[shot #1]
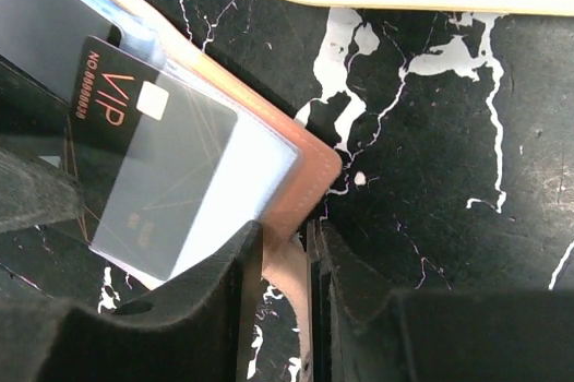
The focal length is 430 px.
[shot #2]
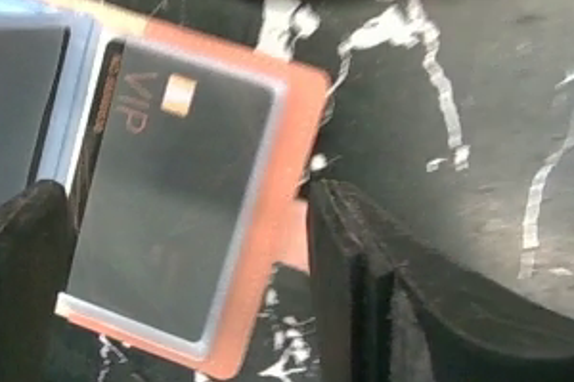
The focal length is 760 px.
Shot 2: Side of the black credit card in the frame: left.
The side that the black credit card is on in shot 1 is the left.
